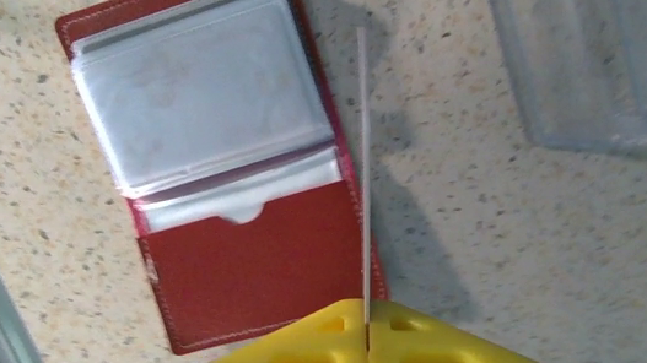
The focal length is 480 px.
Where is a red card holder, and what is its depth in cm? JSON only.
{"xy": [232, 277], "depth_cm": 21.3}
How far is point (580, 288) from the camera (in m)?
0.213
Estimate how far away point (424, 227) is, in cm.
21.3
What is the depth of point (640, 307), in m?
0.213
